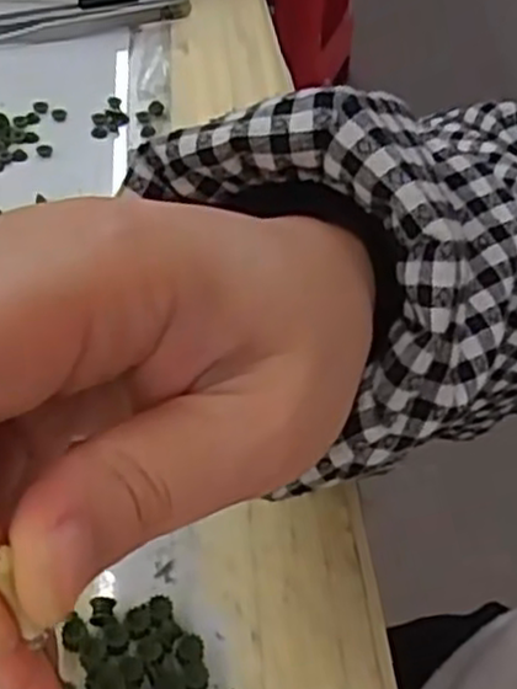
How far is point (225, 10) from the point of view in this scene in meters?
0.487

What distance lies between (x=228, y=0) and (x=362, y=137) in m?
0.345

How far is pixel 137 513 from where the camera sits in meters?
0.130

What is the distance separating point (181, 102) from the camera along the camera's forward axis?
0.420m

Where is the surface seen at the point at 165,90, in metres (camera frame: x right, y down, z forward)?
(-0.047, -0.126, 0.431)

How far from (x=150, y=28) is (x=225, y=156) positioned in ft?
0.955

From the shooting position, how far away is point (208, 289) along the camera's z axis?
5.55 inches

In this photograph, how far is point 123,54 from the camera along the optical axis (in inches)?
17.53

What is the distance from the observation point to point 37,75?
1.391ft

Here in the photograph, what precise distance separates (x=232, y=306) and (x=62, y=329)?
0.105 feet

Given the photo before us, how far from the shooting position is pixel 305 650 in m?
0.243

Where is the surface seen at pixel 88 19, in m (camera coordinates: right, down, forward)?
(-0.091, -0.173, 0.458)

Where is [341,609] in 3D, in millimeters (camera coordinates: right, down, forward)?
(23, 77, 251)

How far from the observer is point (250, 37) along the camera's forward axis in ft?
1.522

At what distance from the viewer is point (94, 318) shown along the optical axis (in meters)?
0.127
